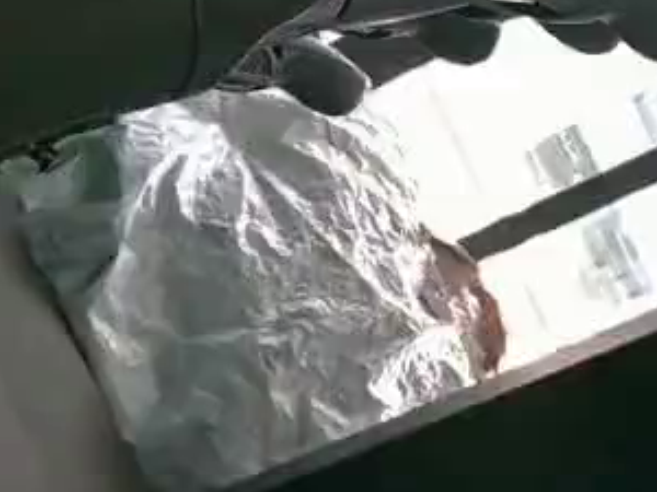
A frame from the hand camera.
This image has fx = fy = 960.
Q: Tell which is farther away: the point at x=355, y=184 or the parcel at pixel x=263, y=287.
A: point at x=355, y=184
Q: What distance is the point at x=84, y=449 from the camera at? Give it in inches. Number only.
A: 14.6
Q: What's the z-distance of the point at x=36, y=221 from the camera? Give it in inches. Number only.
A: 15.9
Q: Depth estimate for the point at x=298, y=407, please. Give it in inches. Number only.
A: 16.8
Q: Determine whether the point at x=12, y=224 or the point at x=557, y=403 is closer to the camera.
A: point at x=557, y=403
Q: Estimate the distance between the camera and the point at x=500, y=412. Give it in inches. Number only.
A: 11.0
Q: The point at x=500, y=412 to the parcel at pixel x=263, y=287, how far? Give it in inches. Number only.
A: 7.6
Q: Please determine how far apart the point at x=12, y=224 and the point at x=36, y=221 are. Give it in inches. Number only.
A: 0.4
